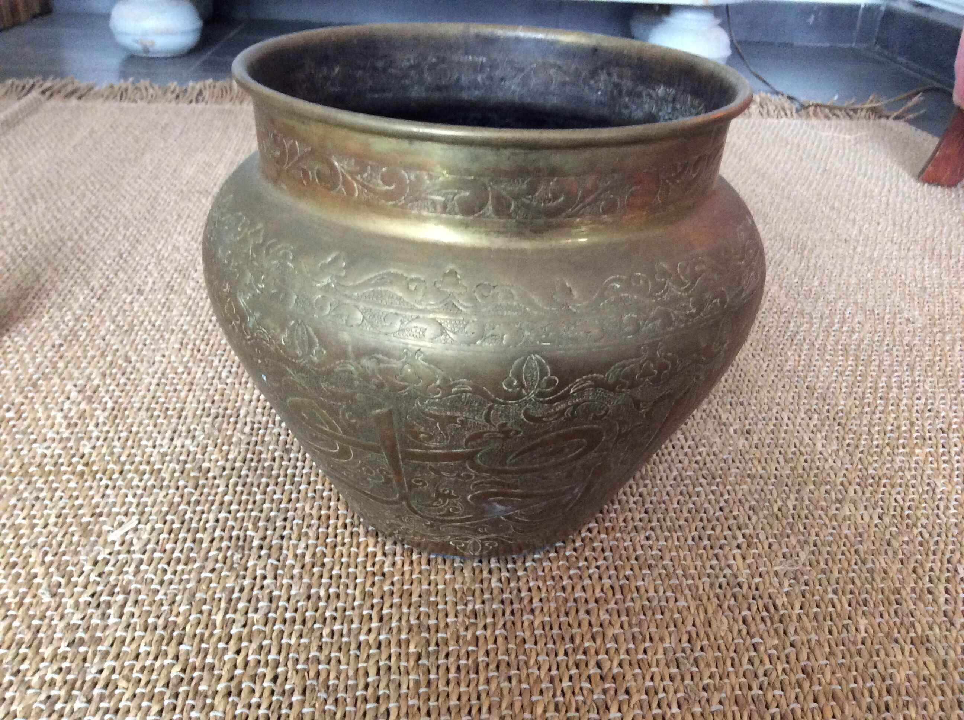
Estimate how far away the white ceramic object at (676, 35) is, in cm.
145.6
